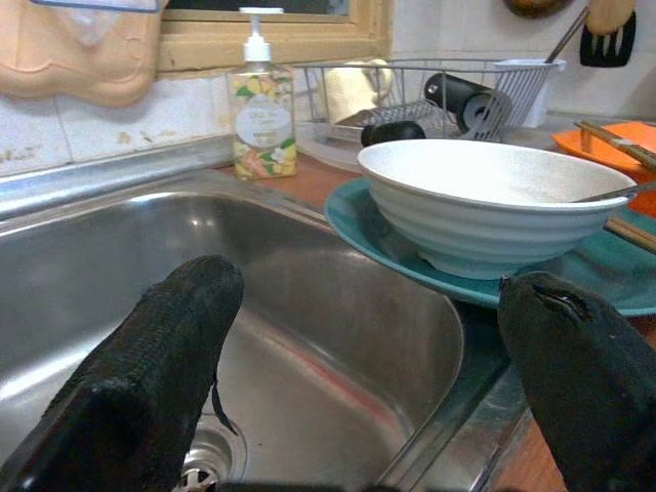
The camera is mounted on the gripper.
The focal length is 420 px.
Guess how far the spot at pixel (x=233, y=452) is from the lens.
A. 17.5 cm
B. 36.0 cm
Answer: B.
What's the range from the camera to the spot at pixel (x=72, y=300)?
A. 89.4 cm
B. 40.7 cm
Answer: B.
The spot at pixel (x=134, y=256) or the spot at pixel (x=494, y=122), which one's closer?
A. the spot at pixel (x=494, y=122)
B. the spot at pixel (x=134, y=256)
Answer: B.
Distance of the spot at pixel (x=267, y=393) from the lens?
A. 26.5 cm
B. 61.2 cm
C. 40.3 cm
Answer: C.
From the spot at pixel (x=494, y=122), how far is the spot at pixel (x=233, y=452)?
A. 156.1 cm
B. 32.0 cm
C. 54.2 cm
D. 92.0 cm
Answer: C.
